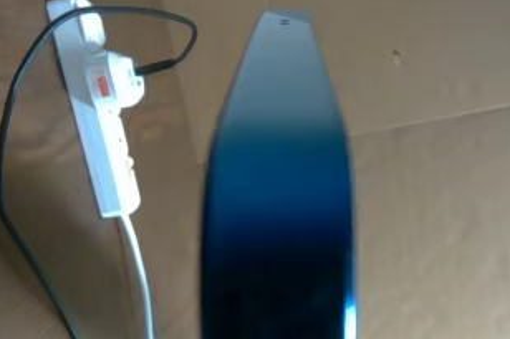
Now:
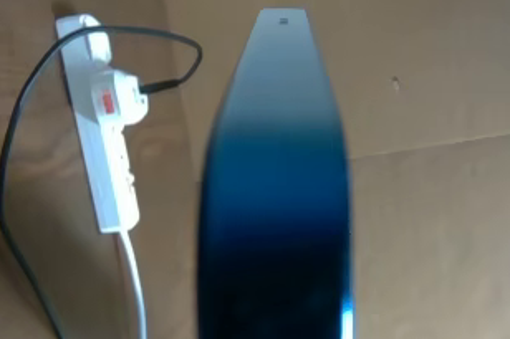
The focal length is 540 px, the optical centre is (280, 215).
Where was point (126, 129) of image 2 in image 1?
[123, 112]
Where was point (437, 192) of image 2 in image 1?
[441, 167]
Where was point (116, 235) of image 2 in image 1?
[118, 219]
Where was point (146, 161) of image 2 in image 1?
[145, 144]
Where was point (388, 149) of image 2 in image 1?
[390, 125]
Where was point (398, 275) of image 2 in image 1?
[403, 251]
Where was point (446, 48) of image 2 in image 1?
[446, 20]
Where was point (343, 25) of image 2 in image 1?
out of view
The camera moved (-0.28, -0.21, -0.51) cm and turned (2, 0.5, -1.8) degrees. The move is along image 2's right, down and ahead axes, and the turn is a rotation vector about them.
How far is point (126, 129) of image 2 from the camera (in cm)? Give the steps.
Same point in image 1: (123, 112)
Lens distortion: small
With the camera's turn undone = (123, 112) rotated by (-2, -0.5, 1.8) degrees = (122, 126)
Parallax in x = 122 - 126 = -4 px, too small to triangulate
Estimated depth ≈ 65.4 cm
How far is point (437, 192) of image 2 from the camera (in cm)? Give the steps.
Same point in image 1: (441, 167)
Lens distortion: small
With the camera's turn undone = (441, 167) rotated by (-2, -0.5, 1.8) degrees = (437, 191)
Parallax in y = 191 - 192 = -1 px, too small to triangulate
Estimated depth ≈ 94.2 cm
